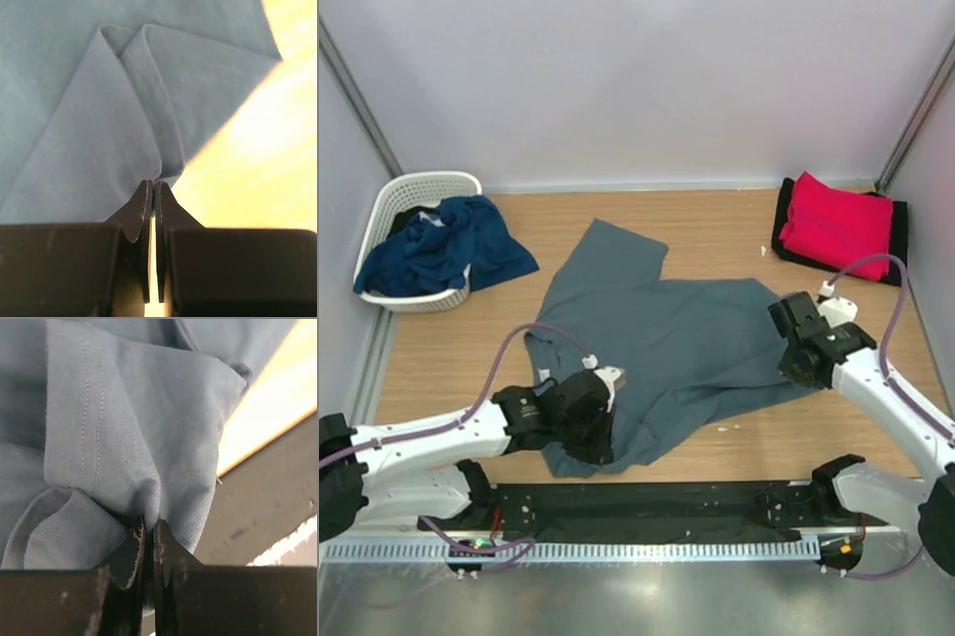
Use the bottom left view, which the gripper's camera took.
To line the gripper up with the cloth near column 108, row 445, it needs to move 21 mm to the left.
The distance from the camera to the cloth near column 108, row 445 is 137 mm.
